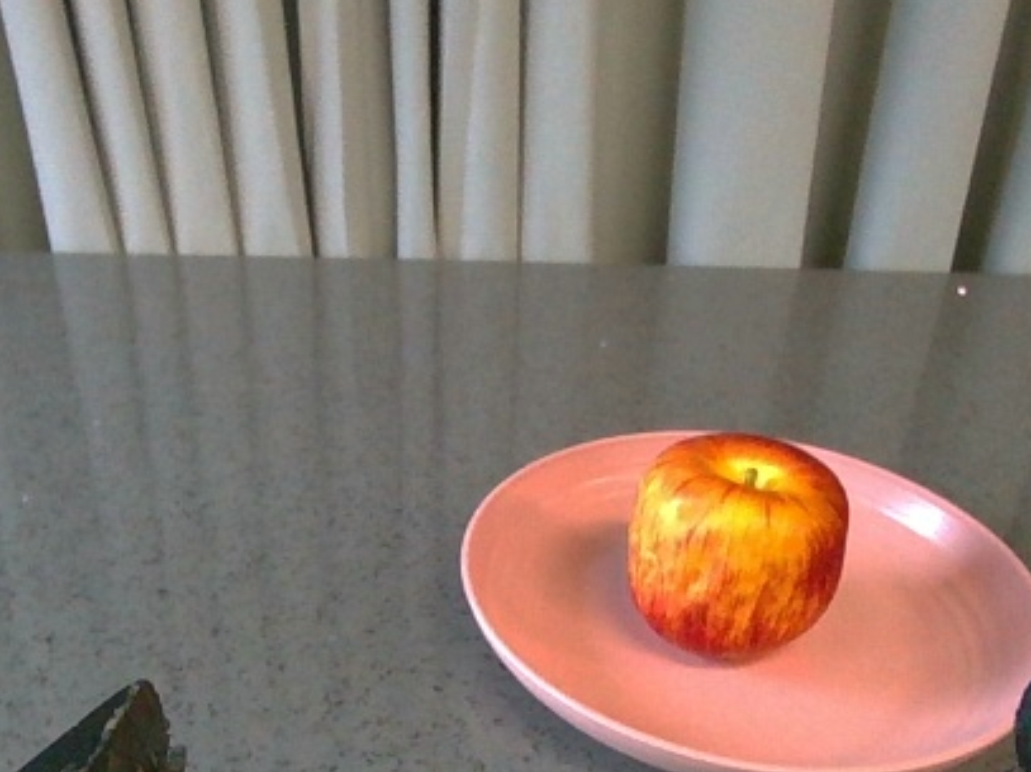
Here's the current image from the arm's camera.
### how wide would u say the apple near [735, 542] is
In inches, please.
~2.6 in

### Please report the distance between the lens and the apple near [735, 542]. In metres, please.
~0.299 m

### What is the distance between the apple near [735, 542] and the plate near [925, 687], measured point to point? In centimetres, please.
~8.7 cm

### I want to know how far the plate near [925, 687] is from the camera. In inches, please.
~12.8 in

